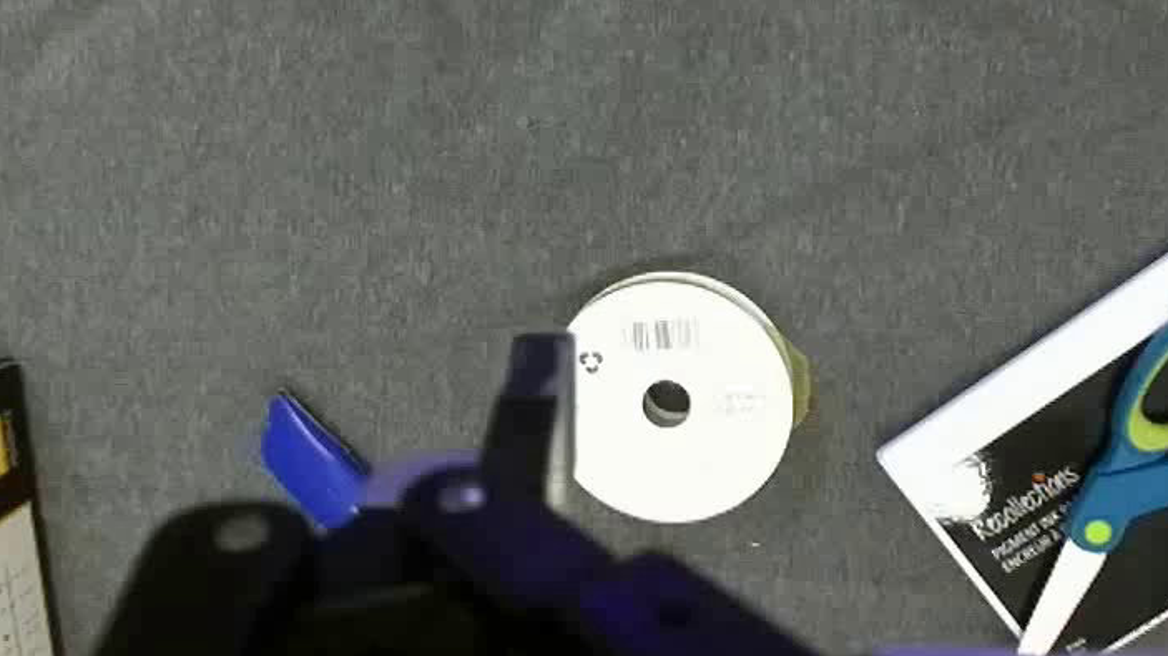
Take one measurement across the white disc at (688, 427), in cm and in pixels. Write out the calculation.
True size ≈ 10.4 cm
Edges: (687, 272), (690, 521)
Size in pixels = √((690 − 687)² + (521 − 272)²) = 249 px
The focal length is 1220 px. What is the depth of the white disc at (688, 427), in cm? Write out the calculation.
Depth = focal length × true size / size in pixels = 1220 × 10.4 / 249 = 51.0 cm
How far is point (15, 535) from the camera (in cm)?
51.9
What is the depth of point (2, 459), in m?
0.51
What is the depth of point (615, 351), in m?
0.48
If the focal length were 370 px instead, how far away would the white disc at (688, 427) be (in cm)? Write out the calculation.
Depth = focal length × true size / size in pixels = 370 × 10.4 / 249 = 15.5 cm
